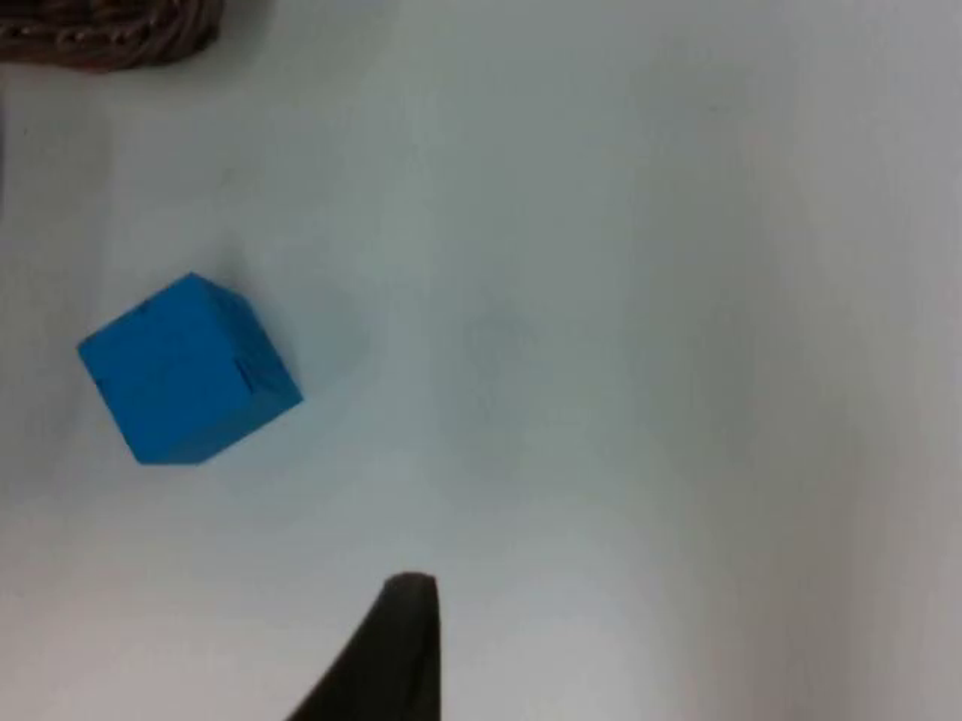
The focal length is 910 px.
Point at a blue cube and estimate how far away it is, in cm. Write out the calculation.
Location: (184, 370)
Edges: (113, 416), (261, 328)
Apparent size = sqrt((261 - 113)^2 + (416 - 328)^2) = 172 px
True size ≈ 6.4 cm
Depth = focal length * true size / apparent size = 910 * 6.4 / 172 = 33.9 cm
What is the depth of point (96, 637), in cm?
36.4
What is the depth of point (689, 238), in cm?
34.3
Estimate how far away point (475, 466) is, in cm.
34.7
